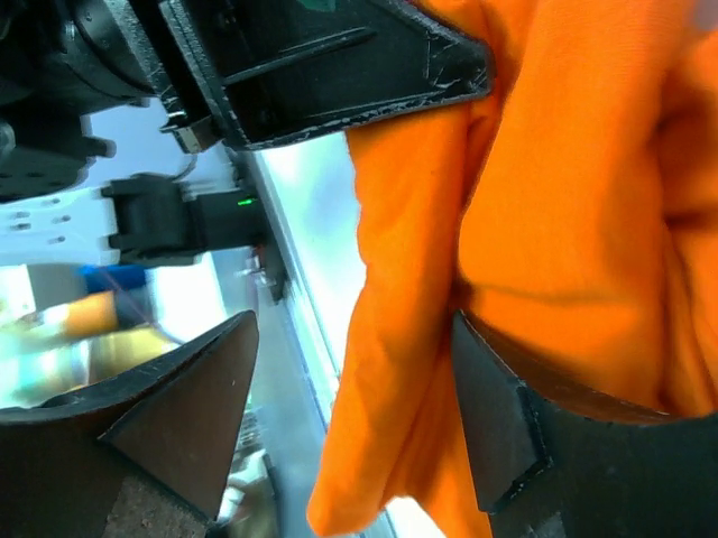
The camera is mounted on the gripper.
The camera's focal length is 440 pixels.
<question>If I'm looking through this camera, how far away is pixel (227, 438)?</question>
<answer>11.8 centimeters</answer>
<question>If you measured from the camera, how much farther would pixel (350, 203) be than pixel (528, 222)?</question>
<answer>16.8 centimeters</answer>
<question>How long would a straight line from pixel (227, 438) to pixel (580, 201) be?</question>
<answer>10.7 centimeters</answer>
<question>nearer the camera? pixel (580, 201) or pixel (283, 398)</question>
<answer>Pixel (580, 201)</answer>
